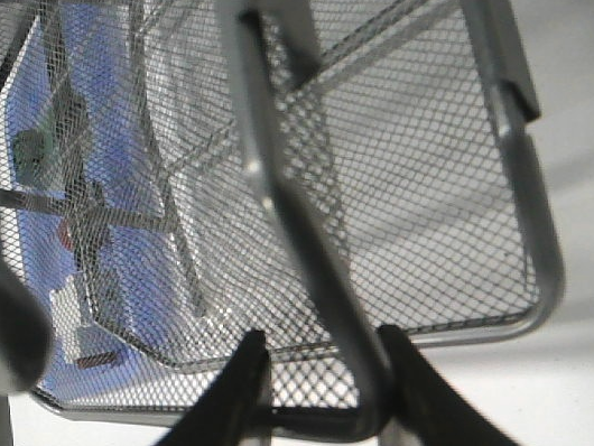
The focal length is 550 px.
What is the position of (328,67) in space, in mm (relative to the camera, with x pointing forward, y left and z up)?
(247, -14, 69)

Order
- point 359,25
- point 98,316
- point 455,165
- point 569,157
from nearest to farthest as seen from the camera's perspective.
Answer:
1. point 569,157
2. point 455,165
3. point 359,25
4. point 98,316

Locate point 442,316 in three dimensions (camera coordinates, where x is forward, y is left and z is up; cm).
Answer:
(21.4, -5.7, -3.6)

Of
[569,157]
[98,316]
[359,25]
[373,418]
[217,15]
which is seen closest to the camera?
[217,15]

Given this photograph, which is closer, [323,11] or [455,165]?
[455,165]

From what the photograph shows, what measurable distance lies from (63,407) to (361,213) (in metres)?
0.155

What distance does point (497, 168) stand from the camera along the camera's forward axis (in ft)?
0.624

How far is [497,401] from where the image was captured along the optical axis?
0.646 ft

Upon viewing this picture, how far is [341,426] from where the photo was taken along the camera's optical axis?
0.100m

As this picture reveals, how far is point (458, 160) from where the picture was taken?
200 millimetres

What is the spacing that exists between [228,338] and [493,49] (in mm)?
220

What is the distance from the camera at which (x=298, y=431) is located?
0.357ft

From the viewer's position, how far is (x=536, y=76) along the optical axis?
17.9cm

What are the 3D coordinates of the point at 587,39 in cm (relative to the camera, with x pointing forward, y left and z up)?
(16.5, -8.8, 5.5)

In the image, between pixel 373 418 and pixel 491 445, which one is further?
pixel 373 418

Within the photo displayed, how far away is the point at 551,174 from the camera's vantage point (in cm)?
17.6

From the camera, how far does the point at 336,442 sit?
10.2 centimetres

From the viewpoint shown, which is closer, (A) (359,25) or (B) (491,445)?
(B) (491,445)

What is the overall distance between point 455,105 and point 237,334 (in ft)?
0.560

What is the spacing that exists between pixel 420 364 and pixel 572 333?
104mm

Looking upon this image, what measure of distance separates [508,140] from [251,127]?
2.61 inches

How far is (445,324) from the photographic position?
15.9 cm

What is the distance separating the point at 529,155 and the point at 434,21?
0.355 ft
